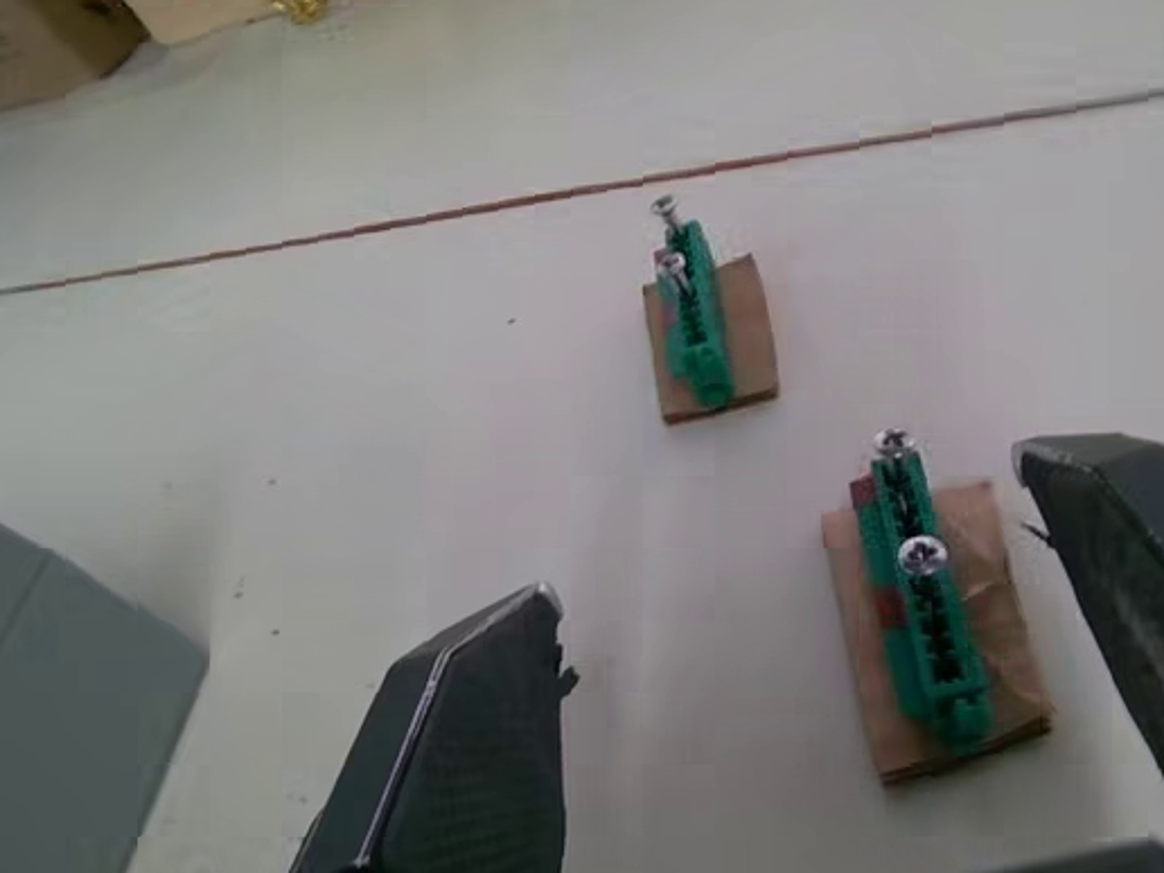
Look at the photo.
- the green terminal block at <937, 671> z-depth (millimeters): 124
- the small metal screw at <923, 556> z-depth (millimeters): 132
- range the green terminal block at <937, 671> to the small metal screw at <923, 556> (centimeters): 2
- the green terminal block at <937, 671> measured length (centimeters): 5
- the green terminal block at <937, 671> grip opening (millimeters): 12
